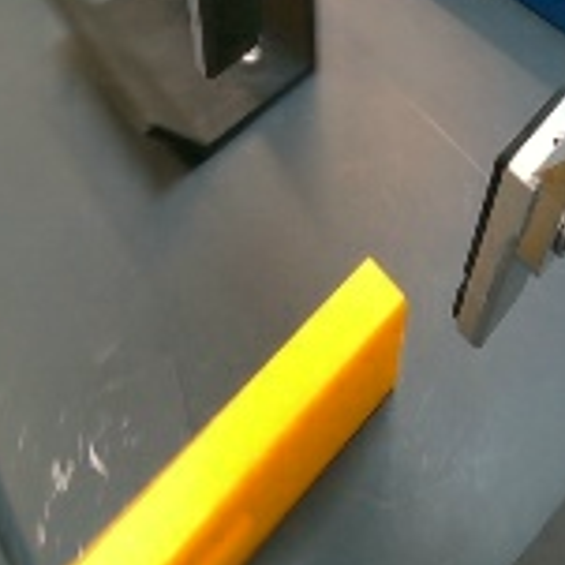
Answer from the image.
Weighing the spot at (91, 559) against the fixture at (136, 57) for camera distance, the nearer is the spot at (91, 559).
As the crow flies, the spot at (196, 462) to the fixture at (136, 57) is 211 mm.
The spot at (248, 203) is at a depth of 298 mm.
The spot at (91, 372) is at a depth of 264 mm.
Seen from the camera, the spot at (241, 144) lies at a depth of 315 mm.
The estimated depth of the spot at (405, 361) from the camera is 254 mm.
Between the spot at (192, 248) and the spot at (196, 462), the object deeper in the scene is the spot at (192, 248).
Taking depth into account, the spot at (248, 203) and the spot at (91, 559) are 157 mm apart.
